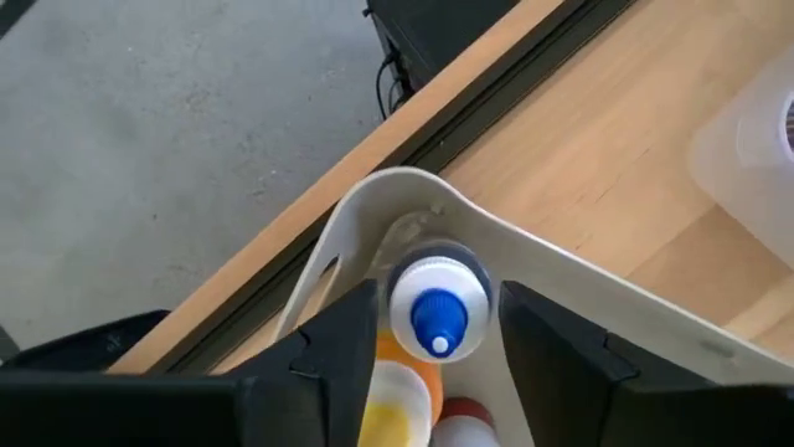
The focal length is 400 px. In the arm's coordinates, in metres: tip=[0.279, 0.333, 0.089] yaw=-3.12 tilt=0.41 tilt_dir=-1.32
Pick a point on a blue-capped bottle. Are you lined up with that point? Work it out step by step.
Blue-capped bottle: pixel (439, 283)
Where the gripper would land: (437, 297)
Error right in the image ≈ 0.001 m
Error up in the image ≈ 0.005 m
Image right, in the arm's axes = (cos(yaw), sin(yaw)) = (cos(-3.12), sin(-3.12)) = (-1.000, -0.022)
Image up, in the arm's axes = (-sin(yaw), cos(yaw)) = (0.022, -1.000)
Move = error right × image right + error up × image up = 0.001 × (-1.000, -0.022) + 0.005 × (0.022, -1.000) = (-0.001, -0.005) m
New position = tip + move = (0.279, 0.333) + (-0.001, -0.005) = (0.278, 0.328) m
Distance to move = √((-0.001)² + (-0.005)²) = 0.005 m
Lined up (within 0.02 m)? 0.005 < 0.02, so yes
